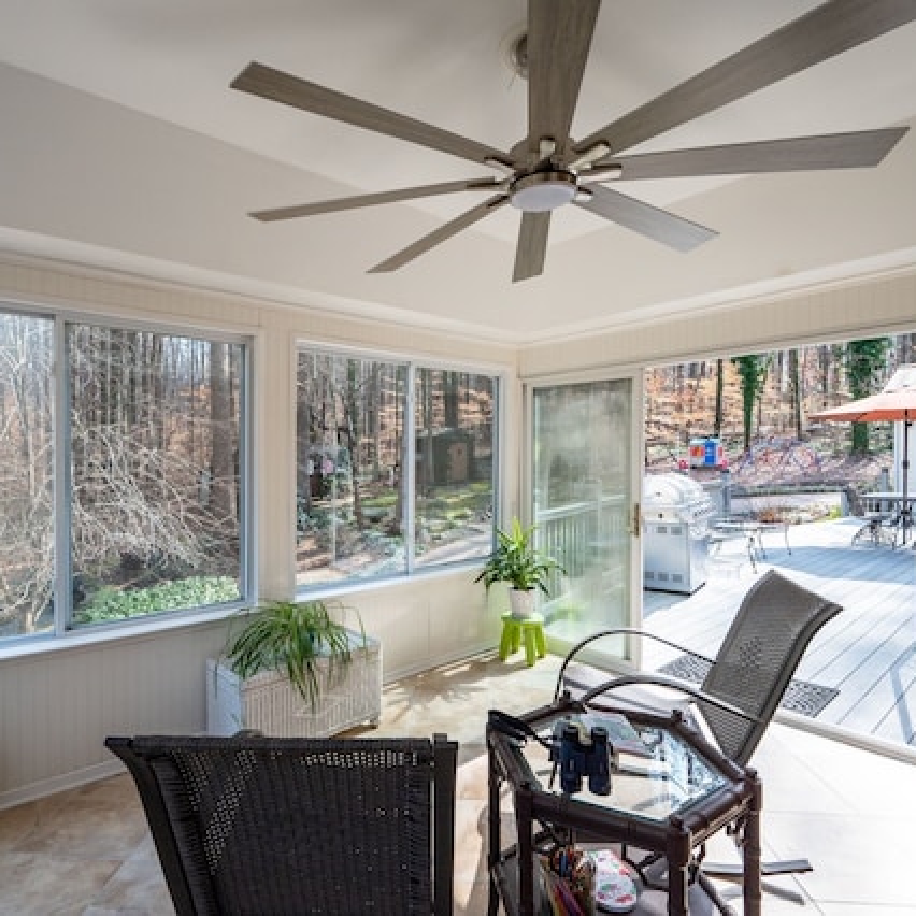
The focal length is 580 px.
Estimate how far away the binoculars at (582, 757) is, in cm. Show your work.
Edge pixels: (574, 718), (574, 794)
Physical span: about 22.1 cm
Apparent span = 794 - 718 = 76 px
Depth = focal length * physical span / apparent span = 580 * 22.1 / 76 = 168.7 cm
